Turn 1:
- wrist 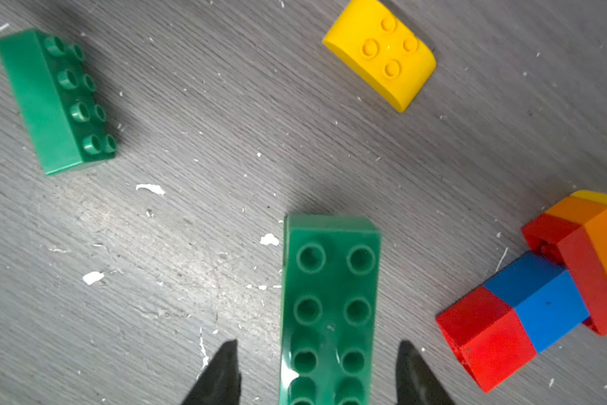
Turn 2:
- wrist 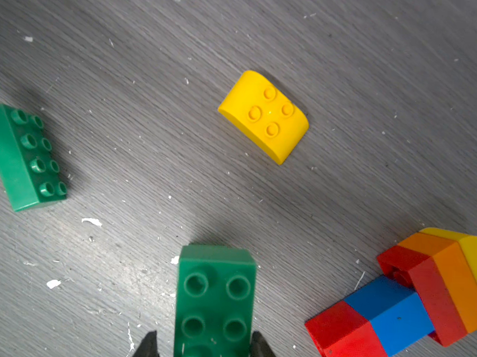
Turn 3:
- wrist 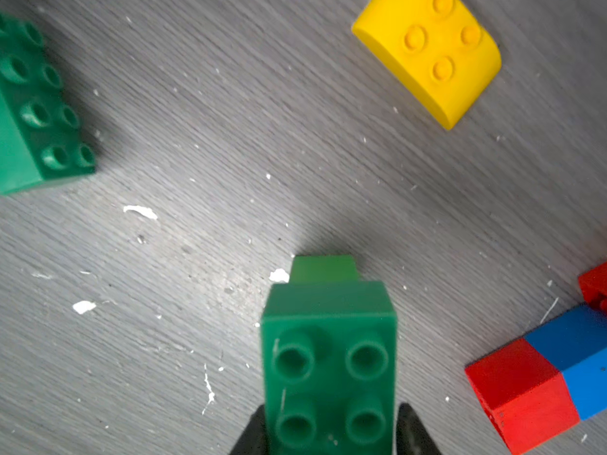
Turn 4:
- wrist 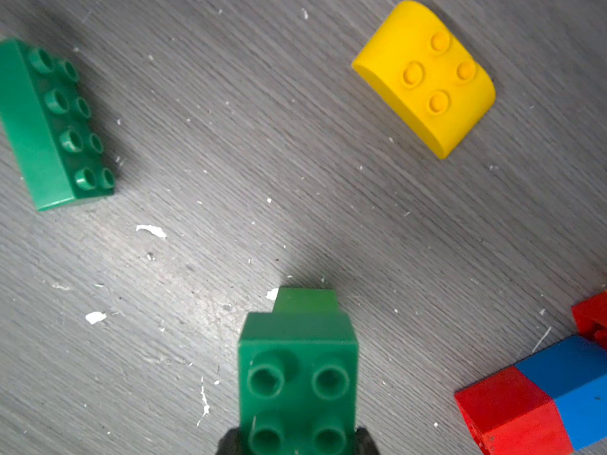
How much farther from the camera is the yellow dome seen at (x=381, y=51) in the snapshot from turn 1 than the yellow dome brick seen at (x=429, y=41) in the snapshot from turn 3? 5.2 centimetres.
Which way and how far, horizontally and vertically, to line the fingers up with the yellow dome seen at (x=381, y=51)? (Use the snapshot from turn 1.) Right 2.9 centimetres, up 5.6 centimetres.
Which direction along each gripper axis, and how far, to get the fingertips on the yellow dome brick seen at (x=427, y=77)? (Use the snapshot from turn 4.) Right 5.2 centimetres, up 8.7 centimetres, forward 9.8 centimetres.
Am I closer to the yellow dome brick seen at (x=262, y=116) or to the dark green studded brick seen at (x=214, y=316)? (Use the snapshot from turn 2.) The dark green studded brick.
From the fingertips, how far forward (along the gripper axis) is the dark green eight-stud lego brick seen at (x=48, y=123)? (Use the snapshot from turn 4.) 8.5 centimetres.
